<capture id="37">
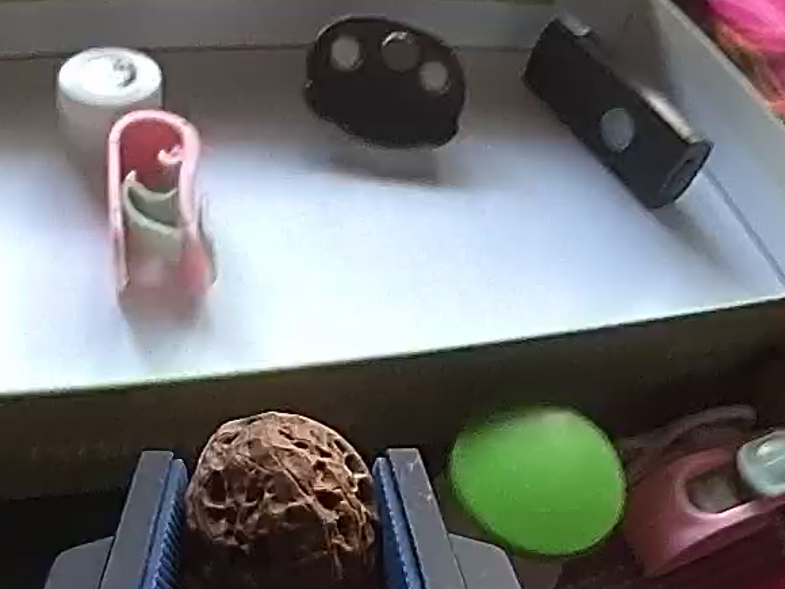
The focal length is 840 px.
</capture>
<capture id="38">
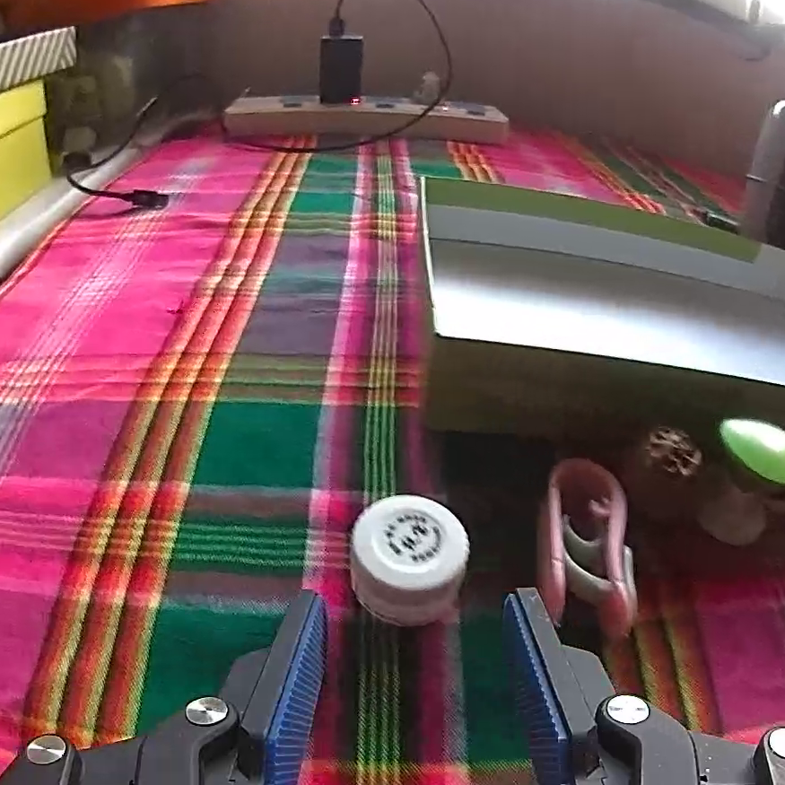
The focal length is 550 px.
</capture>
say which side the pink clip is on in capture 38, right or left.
right
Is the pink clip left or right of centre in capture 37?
left
